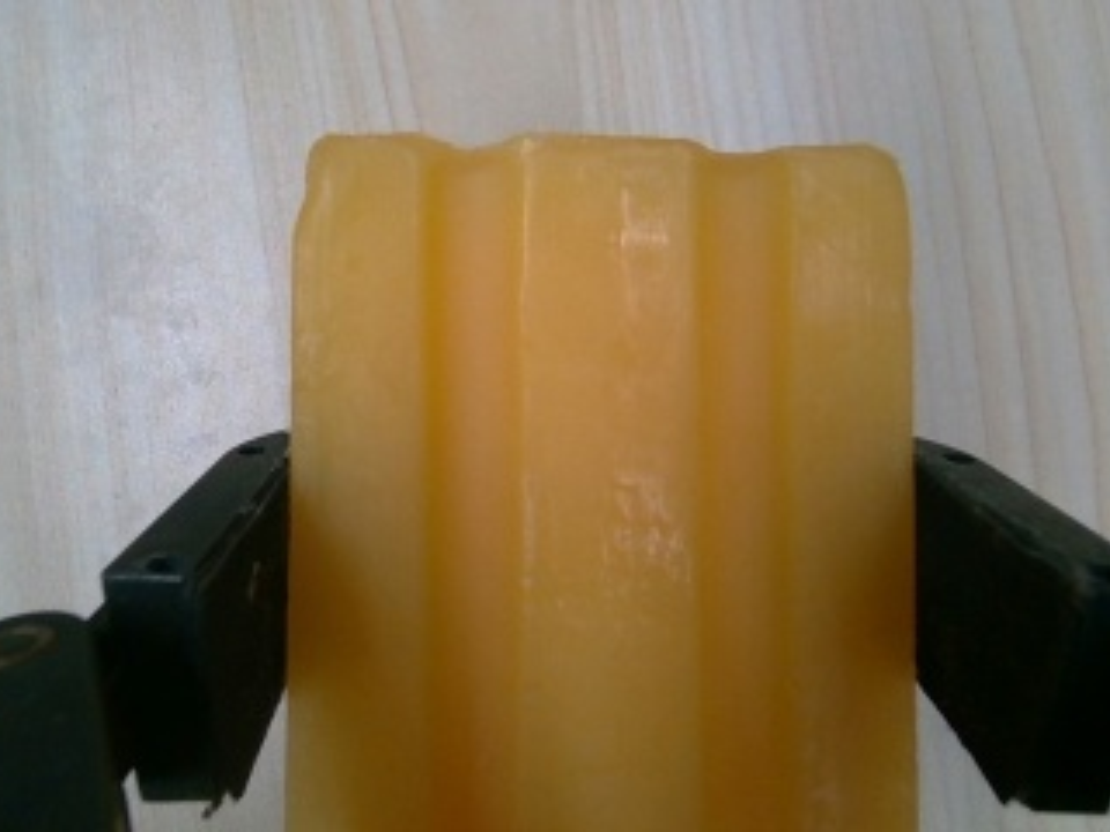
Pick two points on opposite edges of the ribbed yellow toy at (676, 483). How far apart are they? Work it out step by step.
Real size: about 6.5 cm
Endpoints: (293, 483), (910, 483)
Size in the image = 910 - 293 = 617 px
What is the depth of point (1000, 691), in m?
0.072
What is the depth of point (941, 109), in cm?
17.6
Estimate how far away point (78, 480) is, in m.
0.167
